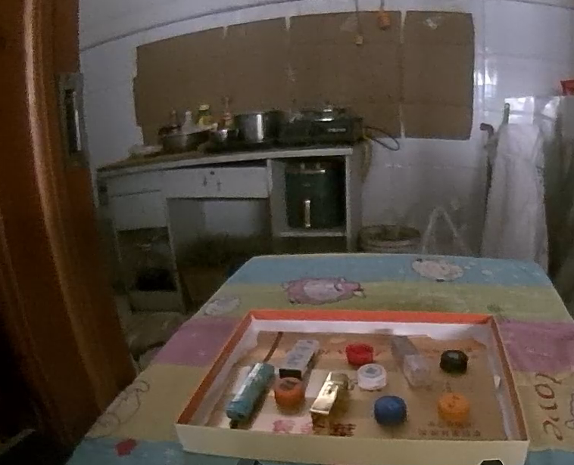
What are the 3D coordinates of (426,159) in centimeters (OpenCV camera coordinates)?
(65.8, -37.1, 219.8)

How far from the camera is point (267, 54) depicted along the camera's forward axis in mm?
2315

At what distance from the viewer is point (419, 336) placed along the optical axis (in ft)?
1.727

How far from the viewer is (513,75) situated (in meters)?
2.020

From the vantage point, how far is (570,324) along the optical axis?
53.2 cm

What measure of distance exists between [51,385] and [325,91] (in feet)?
6.913

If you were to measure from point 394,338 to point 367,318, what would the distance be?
0.056 m

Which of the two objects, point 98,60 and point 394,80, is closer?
point 394,80

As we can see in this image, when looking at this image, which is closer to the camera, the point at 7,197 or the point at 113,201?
the point at 7,197

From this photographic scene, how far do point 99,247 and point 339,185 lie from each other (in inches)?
61.71

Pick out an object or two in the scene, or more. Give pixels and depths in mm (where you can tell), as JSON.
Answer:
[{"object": "teal tube", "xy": [248, 391], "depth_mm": 439}, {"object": "clear little box", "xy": [415, 370]}, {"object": "shallow cardboard tray", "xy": [353, 447], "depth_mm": 333}, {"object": "white cap", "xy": [372, 377], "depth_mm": 436}, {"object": "orange cap", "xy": [453, 407], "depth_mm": 376}, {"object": "gold block", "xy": [328, 395], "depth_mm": 411}]

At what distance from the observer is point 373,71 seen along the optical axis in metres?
2.203

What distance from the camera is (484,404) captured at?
1.286ft

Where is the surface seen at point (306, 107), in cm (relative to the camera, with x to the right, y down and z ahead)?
(7.8, -63.9, 232.9)

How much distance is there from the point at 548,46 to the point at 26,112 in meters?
2.289

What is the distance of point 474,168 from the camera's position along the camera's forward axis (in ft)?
7.036

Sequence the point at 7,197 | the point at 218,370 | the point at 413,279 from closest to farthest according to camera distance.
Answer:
the point at 7,197, the point at 218,370, the point at 413,279

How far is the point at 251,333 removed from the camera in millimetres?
567
